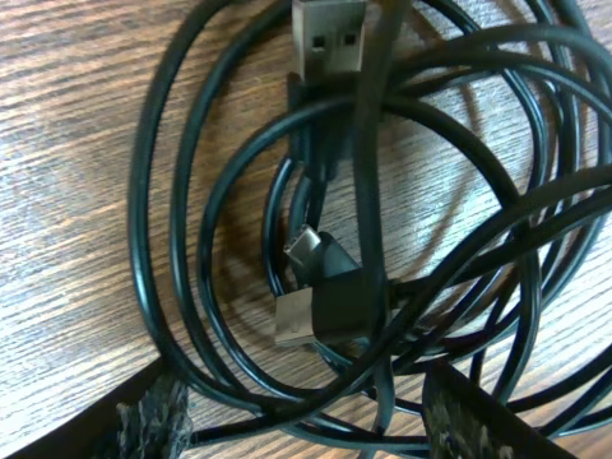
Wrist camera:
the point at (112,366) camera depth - 10.1 centimetres.
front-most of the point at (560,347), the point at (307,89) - The point at (307,89).
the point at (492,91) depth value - 11.7 centimetres.
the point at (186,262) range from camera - 10.0 centimetres.
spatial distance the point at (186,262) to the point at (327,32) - 6.0 centimetres.
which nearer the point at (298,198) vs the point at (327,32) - The point at (327,32).
